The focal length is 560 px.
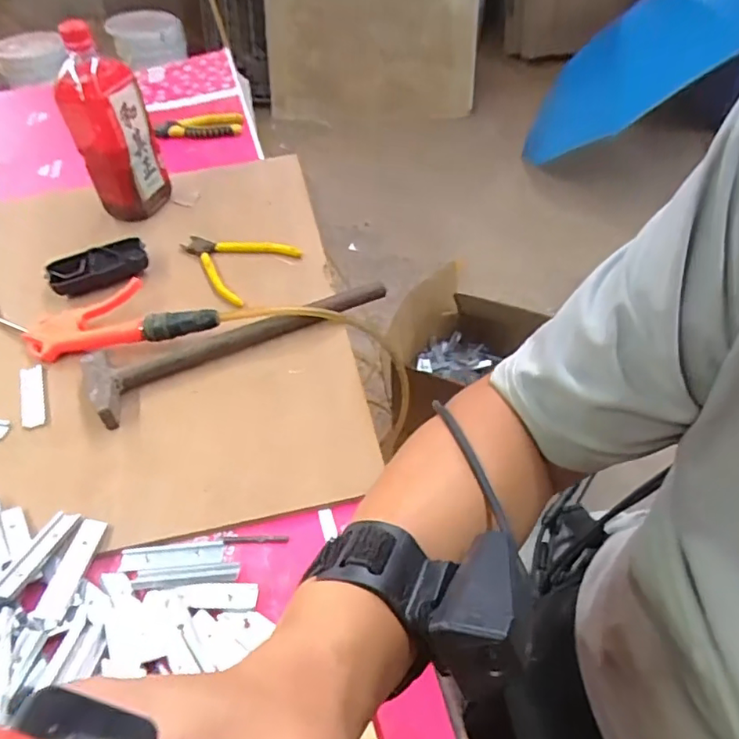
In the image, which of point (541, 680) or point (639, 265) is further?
point (541, 680)

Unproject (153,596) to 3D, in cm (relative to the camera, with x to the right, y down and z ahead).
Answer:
(-15.7, 16.6, 39.9)

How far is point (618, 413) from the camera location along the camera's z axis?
0.953 feet

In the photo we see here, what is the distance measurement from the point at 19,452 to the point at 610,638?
1.629 ft

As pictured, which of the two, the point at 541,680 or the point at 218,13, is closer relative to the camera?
the point at 541,680

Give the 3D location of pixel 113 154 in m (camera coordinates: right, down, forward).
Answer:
(-0.299, -0.249, 0.660)

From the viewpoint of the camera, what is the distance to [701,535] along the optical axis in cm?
30.7

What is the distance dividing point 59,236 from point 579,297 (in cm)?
64.6

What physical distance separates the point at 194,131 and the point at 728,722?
918 millimetres

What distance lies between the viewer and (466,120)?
85.98 inches

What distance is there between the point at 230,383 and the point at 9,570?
229 mm

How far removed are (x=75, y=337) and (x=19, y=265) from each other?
0.17m

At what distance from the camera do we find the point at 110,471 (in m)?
0.48

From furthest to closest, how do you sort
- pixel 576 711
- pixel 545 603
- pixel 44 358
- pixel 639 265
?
pixel 44 358, pixel 545 603, pixel 576 711, pixel 639 265

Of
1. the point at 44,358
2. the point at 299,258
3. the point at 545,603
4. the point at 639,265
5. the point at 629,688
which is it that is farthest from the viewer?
the point at 299,258

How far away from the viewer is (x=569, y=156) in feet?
5.87

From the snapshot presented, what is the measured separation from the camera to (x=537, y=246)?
1.74 meters

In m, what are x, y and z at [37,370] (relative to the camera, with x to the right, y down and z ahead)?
(-0.326, 0.002, 0.547)

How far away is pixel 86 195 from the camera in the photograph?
2.480 feet

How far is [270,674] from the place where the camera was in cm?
17.9

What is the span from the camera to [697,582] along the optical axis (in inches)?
12.36

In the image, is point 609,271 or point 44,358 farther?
point 44,358

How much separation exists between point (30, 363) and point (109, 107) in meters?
0.29
